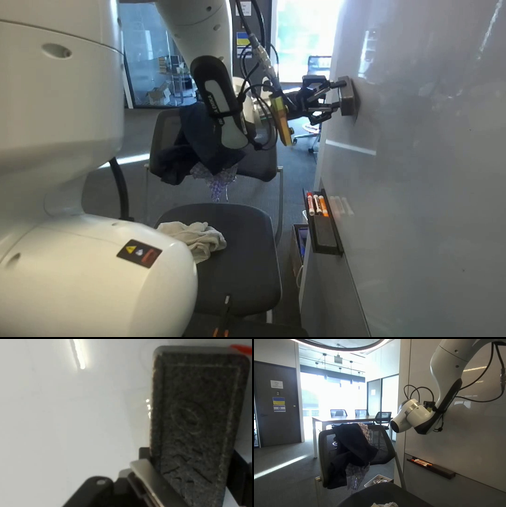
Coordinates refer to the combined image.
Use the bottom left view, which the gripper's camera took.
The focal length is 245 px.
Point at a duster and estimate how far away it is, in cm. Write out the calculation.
Pixel: (198, 399)
Edge pixels: (150, 427), (236, 434)
Apparent size = √((236 - 150)² + (434 - 427)²) = 86 px
Physical size ≈ 4.9 cm
Distance = focal length · physical size / apparent size = 245 · 4.9 / 86 = 14.0 cm
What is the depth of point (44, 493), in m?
0.222
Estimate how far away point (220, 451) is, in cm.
14.6
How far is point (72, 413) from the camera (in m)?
0.194
